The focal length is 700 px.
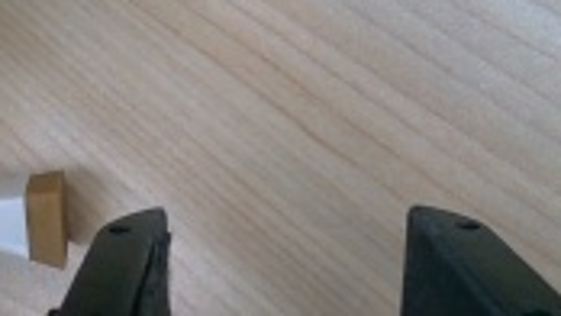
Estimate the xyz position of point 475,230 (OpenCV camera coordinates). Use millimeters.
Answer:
(26, 10, 94)

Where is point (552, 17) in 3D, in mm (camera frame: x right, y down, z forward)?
(53, -27, 143)

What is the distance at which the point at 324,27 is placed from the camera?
0.142 m

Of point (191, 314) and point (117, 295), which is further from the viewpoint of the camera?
point (191, 314)

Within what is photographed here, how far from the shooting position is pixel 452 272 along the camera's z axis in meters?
0.085

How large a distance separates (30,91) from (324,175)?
2.45 inches

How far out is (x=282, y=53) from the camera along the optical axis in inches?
5.59

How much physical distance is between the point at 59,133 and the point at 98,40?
0.021 m

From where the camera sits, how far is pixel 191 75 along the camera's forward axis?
142 mm

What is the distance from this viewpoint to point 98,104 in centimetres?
14.2

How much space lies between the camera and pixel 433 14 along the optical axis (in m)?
0.142

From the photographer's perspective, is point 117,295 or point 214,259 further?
point 214,259

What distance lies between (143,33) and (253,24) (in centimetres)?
2.2

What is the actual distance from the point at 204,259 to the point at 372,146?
0.041 metres

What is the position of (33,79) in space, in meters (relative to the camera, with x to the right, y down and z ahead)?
(-0.051, -0.016, 0.142)

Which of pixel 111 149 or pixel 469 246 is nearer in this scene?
pixel 469 246

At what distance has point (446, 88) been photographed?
14.2cm

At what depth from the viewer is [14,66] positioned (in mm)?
142

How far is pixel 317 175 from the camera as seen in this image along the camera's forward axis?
0.142 m

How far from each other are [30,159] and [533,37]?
4.07 inches
